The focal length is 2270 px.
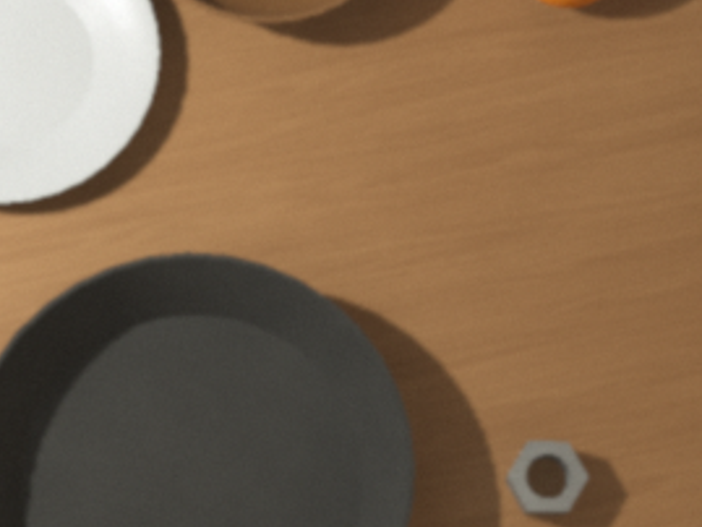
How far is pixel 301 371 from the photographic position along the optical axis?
4.152 feet

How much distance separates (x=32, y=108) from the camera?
1.294m

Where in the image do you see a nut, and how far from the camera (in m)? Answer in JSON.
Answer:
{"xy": [559, 457], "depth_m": 1.242}

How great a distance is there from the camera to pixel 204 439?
1257 millimetres

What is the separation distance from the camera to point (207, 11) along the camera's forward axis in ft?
4.307

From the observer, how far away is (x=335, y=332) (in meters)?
1.241

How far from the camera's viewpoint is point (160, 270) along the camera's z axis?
4.072 ft
